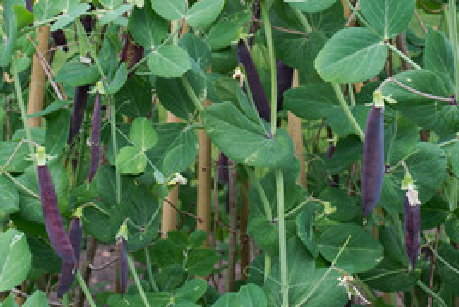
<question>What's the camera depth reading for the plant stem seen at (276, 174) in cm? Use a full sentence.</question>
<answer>Relative to the camera, the plant stem seen at (276, 174) sits at a depth of 90.1 centimeters.</answer>
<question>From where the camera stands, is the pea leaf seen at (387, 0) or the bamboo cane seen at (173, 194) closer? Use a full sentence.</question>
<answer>Between the pea leaf seen at (387, 0) and the bamboo cane seen at (173, 194), the one more in the foreground is the pea leaf.</answer>
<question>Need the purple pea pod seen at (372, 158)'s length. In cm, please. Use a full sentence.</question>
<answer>Tip to tip, the purple pea pod seen at (372, 158) measures about 7.6 centimeters.</answer>
